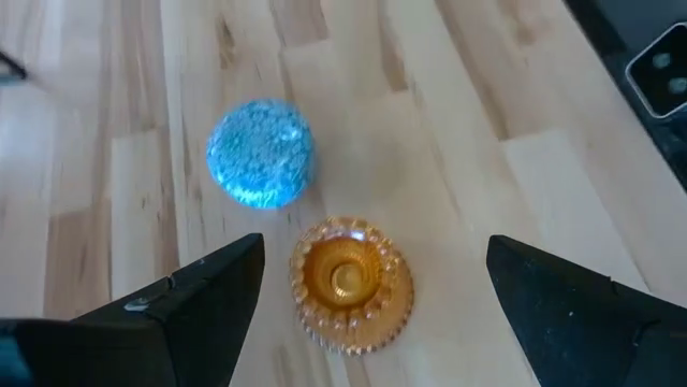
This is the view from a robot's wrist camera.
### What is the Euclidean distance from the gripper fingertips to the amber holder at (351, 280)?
8.7 cm.

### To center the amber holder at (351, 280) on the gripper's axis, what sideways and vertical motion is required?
Left 0.7 cm, then down 5.4 cm.

